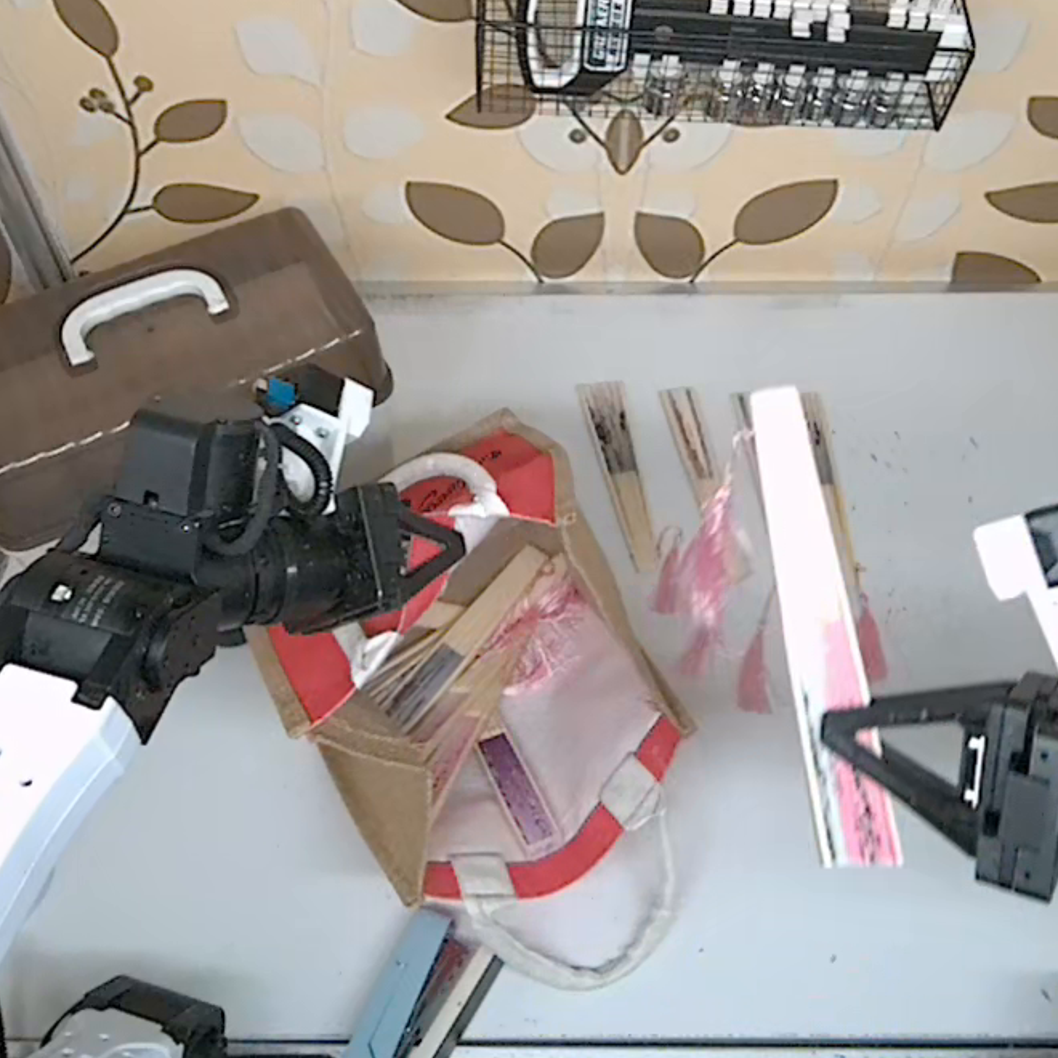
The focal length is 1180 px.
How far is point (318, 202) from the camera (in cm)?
117.2
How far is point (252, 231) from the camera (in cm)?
97.9
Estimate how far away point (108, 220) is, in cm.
120.3
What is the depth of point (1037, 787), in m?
0.429
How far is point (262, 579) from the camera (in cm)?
60.1
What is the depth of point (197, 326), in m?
0.920
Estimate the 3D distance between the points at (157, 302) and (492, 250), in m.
0.393
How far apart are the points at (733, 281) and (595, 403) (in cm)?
23.6
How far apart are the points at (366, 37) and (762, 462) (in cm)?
66.2
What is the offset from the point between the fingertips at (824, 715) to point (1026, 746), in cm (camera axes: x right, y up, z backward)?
5.3, 1.2, 8.8
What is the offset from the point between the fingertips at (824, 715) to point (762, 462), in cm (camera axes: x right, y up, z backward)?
-2.6, 11.1, -0.7
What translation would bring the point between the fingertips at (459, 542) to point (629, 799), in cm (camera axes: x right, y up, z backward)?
10.7, -17.2, -4.2
